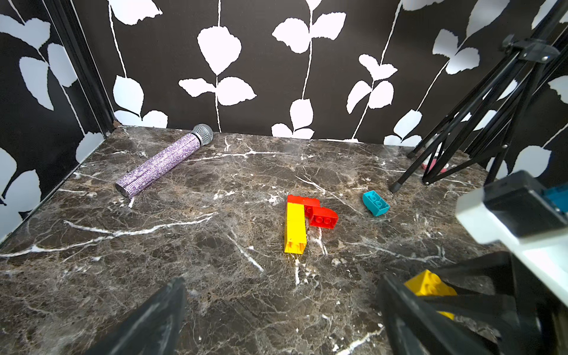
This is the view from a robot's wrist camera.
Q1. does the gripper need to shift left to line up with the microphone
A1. Yes

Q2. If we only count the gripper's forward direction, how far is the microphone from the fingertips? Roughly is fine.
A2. 30 cm

